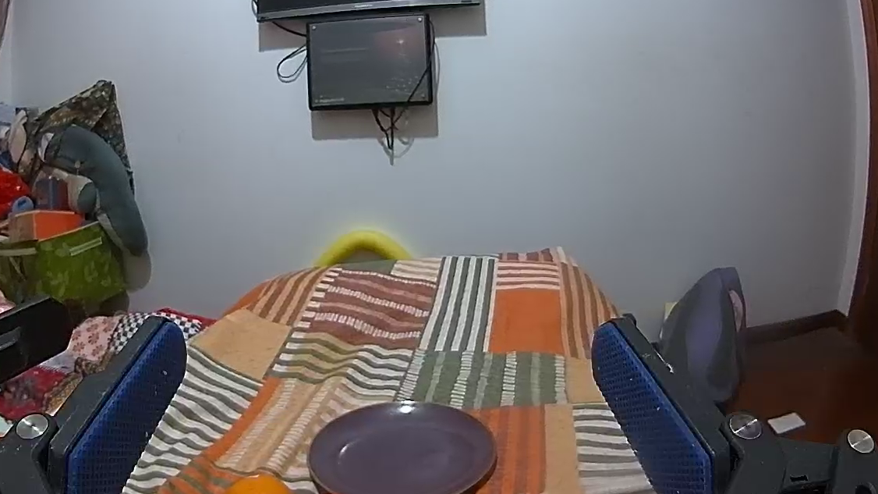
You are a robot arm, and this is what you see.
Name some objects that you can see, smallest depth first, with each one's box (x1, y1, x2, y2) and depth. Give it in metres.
- gray backpack: [659, 267, 746, 405]; 1.254 m
- green storage bag: [34, 222, 126, 305]; 1.457 m
- small black monitor: [307, 14, 434, 110]; 1.461 m

